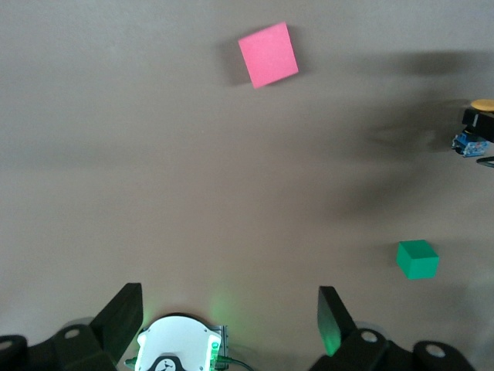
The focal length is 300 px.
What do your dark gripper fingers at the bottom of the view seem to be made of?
They look like matte black plastic or coated metal.
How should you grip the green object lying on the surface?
Close your fingers evenly on two opposite flat sides of it.
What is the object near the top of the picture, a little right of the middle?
A pink block
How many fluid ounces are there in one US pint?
There are 16 US fluid ounces in one US pint.
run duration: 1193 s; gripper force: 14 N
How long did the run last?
1193 s
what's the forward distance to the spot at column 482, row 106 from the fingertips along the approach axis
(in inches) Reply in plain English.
Around 9.8 in forward.
